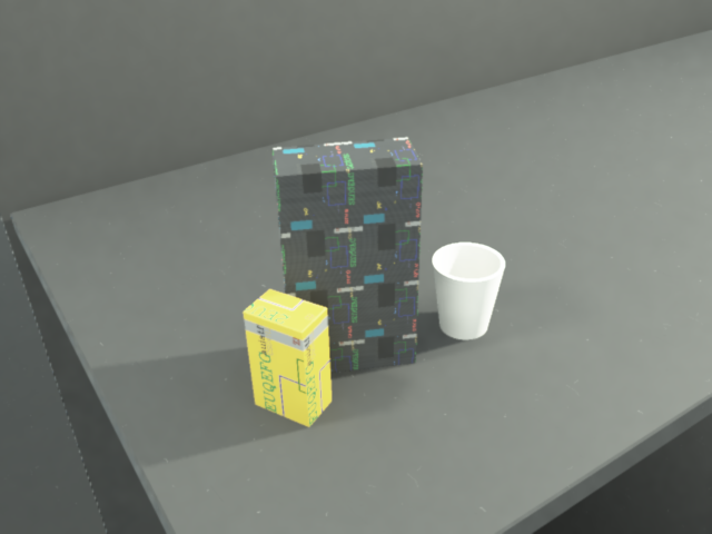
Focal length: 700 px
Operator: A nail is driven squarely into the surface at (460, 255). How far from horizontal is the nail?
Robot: 8 degrees
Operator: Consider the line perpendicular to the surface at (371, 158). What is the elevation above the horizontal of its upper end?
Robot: 90 degrees
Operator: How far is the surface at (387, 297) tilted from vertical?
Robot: 0 degrees
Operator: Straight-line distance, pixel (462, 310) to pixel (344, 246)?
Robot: 151 mm
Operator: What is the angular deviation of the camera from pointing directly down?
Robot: 57 degrees
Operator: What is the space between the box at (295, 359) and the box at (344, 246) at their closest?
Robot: 9 mm
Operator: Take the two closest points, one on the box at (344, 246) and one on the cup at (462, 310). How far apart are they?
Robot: 27 mm
